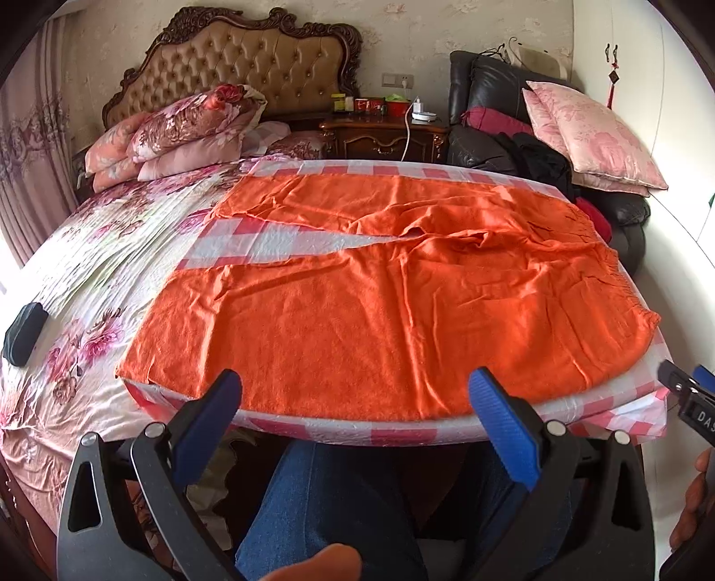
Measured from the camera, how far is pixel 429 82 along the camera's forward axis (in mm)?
1162

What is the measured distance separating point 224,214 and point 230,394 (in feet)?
1.458

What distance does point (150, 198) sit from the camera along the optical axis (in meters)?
0.896

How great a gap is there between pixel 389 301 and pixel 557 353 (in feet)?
0.656

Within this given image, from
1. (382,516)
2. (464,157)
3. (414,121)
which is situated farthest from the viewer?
(414,121)

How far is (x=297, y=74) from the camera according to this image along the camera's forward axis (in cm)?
113.4

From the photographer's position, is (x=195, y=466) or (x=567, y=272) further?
(x=567, y=272)

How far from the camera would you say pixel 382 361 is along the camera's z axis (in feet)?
0.819

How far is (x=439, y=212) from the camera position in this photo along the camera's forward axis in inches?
15.24

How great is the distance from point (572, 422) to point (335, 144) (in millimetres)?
1251

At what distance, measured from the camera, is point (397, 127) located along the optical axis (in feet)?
3.380

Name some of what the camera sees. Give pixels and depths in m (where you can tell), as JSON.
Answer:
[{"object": "blue-jeaned leg", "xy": [331, 501], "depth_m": 0.233}, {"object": "gathered waistband", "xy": [626, 286]}, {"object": "pink-checked board", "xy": [277, 237], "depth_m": 0.397}, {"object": "bed", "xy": [90, 277]}, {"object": "pants", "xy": [380, 291], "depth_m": 0.305}]

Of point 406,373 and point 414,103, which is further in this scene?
point 414,103

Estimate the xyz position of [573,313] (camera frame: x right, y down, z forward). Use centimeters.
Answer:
(27.3, 2.3, 26.9)

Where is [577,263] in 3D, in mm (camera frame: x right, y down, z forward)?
(336, -48, 321)

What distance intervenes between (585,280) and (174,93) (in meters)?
2.185

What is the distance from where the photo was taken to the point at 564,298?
0.936 ft

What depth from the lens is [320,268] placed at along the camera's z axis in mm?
335
